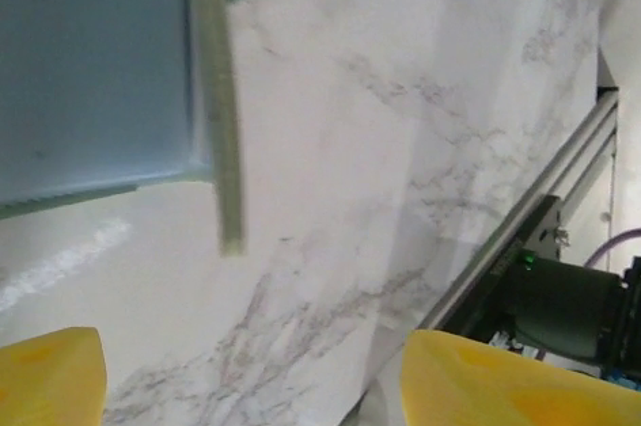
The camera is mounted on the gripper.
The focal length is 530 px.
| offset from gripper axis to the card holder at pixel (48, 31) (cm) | left 5 and up 5 |
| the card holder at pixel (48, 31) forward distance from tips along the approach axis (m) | 0.05 |
